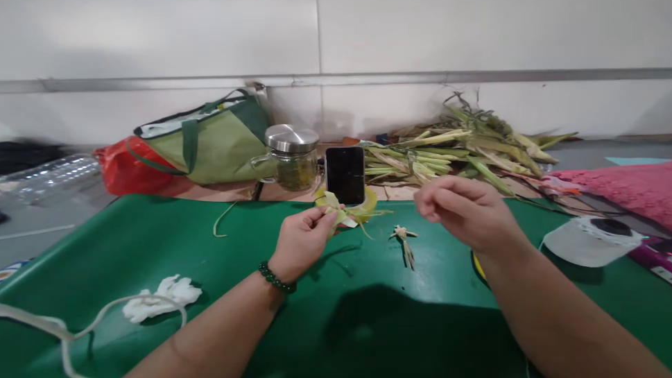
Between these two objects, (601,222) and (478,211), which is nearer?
(478,211)

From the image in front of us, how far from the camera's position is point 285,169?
0.46 meters

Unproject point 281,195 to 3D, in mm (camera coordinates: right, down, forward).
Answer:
(-127, 20, 501)

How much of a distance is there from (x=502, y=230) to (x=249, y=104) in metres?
0.53

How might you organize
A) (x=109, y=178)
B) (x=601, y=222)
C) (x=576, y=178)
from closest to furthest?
(x=601, y=222), (x=109, y=178), (x=576, y=178)

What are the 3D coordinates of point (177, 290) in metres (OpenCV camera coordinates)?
(-0.218, 0.184, 0.302)

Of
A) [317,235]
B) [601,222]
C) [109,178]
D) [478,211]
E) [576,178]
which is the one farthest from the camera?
[576,178]

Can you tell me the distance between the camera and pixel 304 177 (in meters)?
0.49

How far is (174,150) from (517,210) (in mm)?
725

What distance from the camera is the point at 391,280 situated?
0.34 meters

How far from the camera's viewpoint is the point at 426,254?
37.9cm

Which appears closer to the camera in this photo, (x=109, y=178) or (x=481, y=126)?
(x=109, y=178)

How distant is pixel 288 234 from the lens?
0.869ft

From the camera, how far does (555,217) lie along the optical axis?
18.76 inches

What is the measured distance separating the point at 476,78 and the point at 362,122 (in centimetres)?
33.5

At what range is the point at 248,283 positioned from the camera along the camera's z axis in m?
0.24

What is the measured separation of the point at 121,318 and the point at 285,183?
0.36 meters

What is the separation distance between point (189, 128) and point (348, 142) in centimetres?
49.9

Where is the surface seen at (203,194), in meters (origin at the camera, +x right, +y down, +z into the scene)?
(-0.323, 0.017, 0.516)

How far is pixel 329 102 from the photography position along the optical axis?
612 millimetres

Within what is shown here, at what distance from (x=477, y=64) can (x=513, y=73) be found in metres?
0.12

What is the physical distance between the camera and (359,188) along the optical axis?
0.43 meters

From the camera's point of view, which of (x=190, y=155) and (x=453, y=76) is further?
(x=453, y=76)
